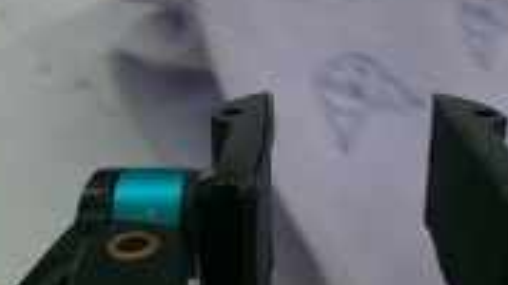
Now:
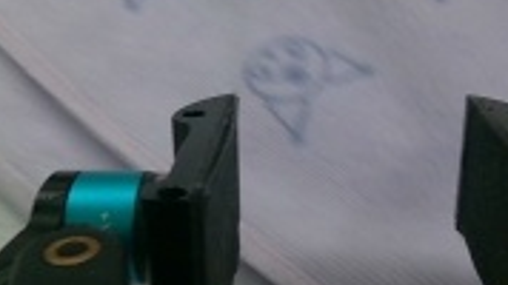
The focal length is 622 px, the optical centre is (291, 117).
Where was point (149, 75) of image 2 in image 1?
out of view
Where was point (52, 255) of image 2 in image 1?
on the gripper
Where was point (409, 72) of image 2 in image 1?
out of view
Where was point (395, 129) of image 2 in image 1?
out of view
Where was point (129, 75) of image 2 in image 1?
out of view
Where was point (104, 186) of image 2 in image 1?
on the gripper
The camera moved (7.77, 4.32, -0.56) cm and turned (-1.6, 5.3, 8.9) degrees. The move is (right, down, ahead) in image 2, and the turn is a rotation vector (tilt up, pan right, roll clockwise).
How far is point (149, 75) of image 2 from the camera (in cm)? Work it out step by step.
In image 1: out of view, so can't triangulate
Depth by eye ≈ 16.2 cm
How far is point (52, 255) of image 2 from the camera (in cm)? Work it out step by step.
In image 1: it moves with the camera, so can't triangulate
Depth by eye ≈ 6.8 cm
